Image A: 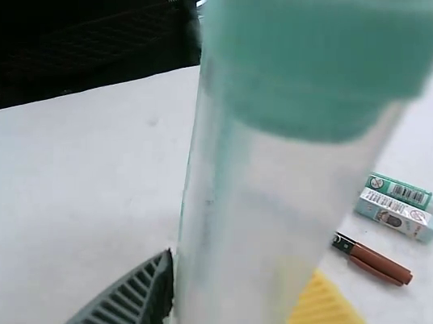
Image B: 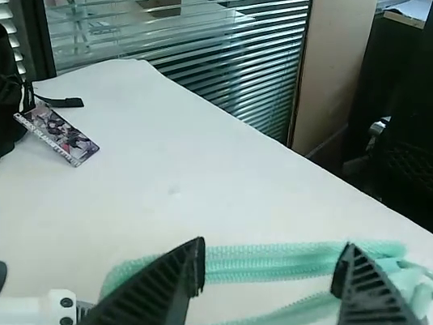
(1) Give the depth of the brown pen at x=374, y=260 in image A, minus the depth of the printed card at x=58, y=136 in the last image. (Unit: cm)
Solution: -21.7 centimetres
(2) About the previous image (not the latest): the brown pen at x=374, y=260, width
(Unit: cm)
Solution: 1.4 centimetres
